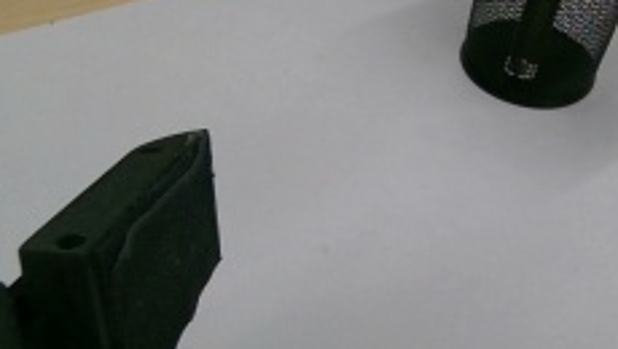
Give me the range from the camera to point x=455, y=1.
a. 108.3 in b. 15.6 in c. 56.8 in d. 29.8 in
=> b.
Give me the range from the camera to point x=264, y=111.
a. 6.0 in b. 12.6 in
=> b.
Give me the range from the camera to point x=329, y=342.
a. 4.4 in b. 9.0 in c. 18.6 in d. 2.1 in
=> b.
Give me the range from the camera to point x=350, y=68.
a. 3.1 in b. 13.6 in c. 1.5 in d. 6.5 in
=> b.
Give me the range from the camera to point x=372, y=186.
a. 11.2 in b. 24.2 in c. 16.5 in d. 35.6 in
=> a.
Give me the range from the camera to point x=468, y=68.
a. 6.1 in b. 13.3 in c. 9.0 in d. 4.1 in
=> b.
